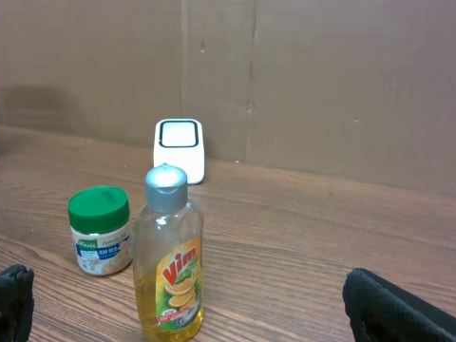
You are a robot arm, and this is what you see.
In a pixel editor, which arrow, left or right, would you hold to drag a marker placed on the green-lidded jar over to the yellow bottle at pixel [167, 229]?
Right.
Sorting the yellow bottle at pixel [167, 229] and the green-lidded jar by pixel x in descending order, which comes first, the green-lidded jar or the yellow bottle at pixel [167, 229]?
The yellow bottle.
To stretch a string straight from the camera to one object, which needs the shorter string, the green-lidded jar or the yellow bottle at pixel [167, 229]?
The yellow bottle.
